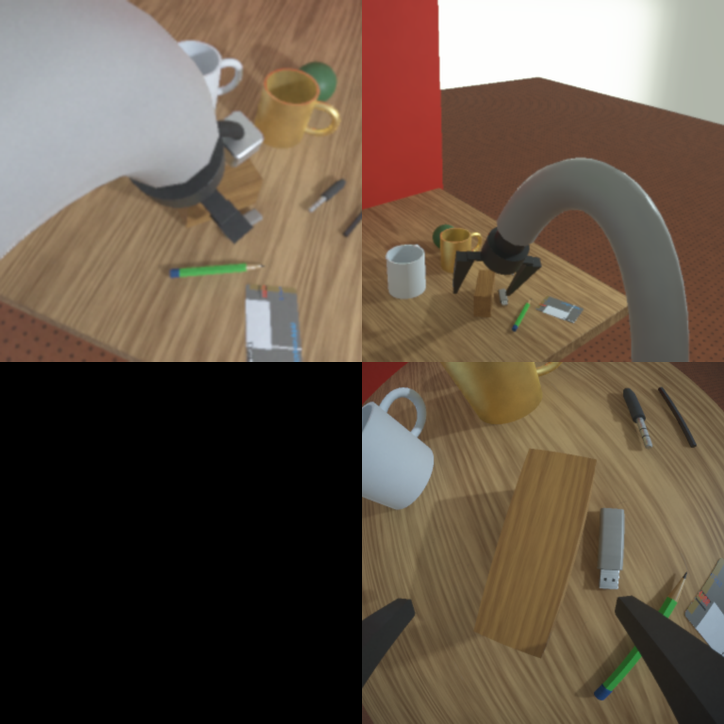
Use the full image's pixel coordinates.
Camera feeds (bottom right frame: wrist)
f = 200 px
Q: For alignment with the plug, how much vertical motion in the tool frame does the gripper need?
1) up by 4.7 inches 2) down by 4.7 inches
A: 1)
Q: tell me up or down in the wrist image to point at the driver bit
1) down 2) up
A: 2)
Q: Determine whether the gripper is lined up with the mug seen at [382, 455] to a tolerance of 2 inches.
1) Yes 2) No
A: 2)
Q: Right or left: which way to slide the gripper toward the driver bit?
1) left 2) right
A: 2)
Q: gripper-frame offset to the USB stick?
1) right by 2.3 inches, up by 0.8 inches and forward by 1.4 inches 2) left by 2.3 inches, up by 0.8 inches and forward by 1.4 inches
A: 1)
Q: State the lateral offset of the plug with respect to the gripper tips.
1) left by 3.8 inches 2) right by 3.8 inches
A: 2)
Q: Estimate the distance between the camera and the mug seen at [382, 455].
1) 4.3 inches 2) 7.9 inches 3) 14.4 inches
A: 1)
